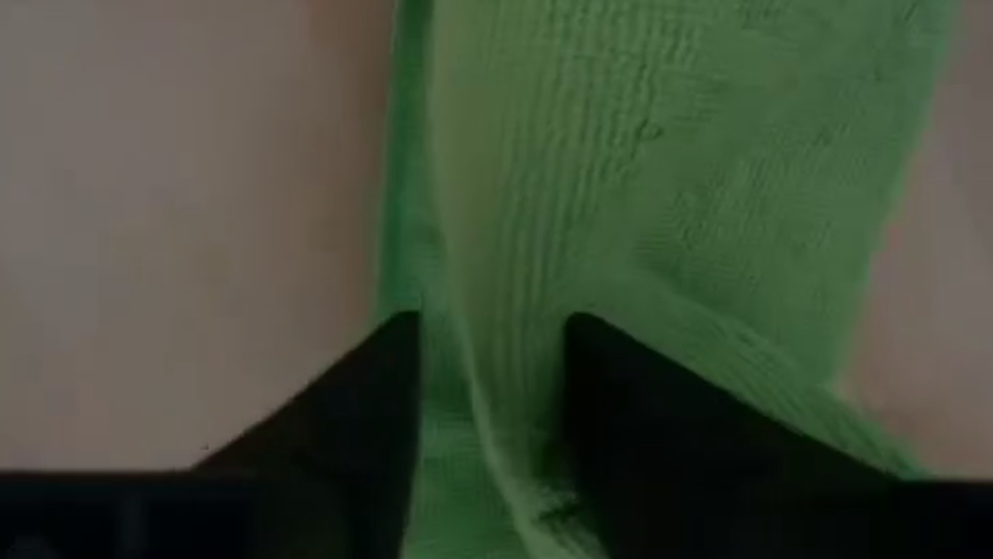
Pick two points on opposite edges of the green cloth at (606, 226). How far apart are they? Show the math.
Physical size ≈ 11.0 cm
Endpoints: (382, 226), (880, 226)
Size in pixels = 880 - 382 = 498 px
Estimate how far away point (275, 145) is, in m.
0.132
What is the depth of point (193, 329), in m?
0.134
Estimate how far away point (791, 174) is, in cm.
13.5
